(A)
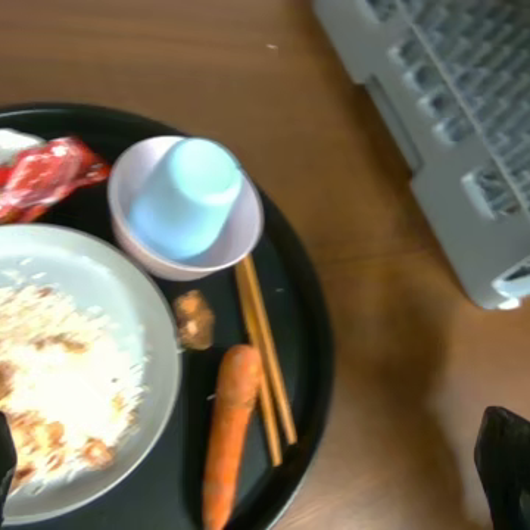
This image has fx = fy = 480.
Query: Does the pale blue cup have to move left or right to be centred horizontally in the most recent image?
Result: Right
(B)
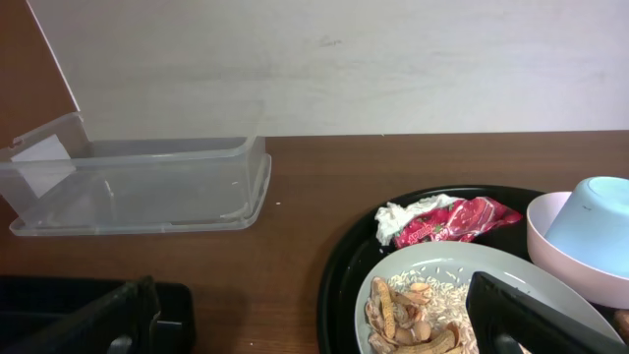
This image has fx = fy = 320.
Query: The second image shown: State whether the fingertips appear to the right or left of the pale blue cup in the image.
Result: Left
